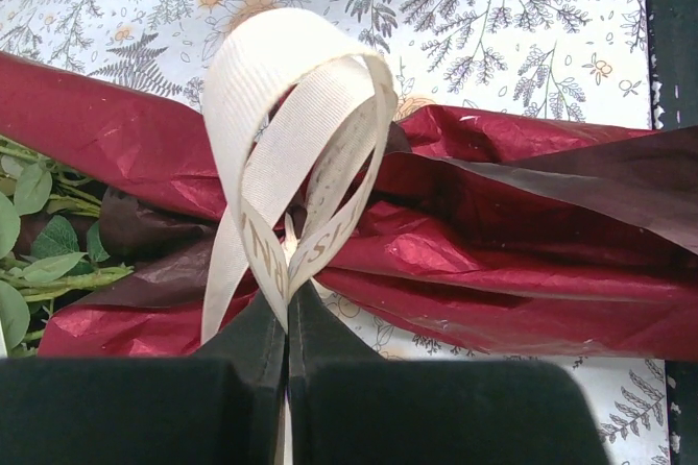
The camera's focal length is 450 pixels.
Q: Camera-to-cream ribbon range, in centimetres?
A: 15.6 cm
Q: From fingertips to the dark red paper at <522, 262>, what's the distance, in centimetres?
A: 7.8 cm
